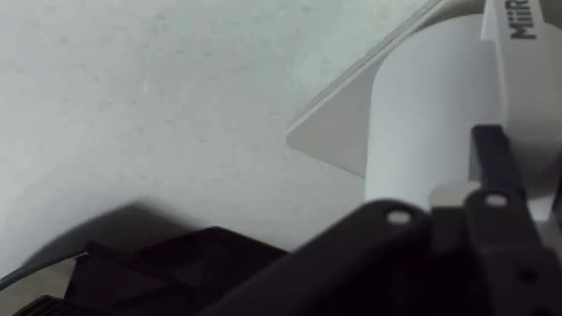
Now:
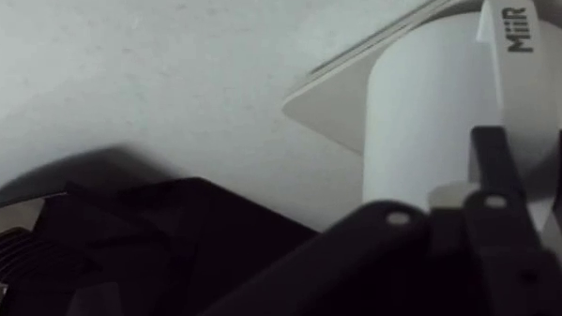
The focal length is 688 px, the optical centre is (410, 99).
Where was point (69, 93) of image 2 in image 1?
[83, 153]
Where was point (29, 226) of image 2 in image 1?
[59, 294]
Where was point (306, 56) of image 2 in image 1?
[304, 88]
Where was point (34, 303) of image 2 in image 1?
out of view
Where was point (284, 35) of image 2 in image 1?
[281, 68]
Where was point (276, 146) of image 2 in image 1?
[288, 185]
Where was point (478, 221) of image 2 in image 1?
on the gripper
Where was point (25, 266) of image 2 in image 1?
out of view
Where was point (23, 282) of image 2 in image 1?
out of view
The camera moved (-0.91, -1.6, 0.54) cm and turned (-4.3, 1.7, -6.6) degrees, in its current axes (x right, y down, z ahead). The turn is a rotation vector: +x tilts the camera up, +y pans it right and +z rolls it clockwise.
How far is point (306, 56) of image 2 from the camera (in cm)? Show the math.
In image 1: (304, 88)
Lens distortion: small
With the camera's turn undone = (304, 88) rotated by (4.3, -1.7, 6.6) degrees = (287, 23)
Parallax in y = 23 - 56 = -33 px
Pixels from centre = 23 - 99 = -76 px
Depth = (focal length * move down - pixels from centre * move ahead) / parallax = (688 * (-1.6) - (-76) * 0.54) / (-33) = (-1100.8 - (-41.04)) / (-33) = -1059.76 / (-33) = 32.1 cm
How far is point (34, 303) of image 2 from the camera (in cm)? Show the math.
In image 1: out of view, so can't triangulate
Estimated depth: about 51.2 cm
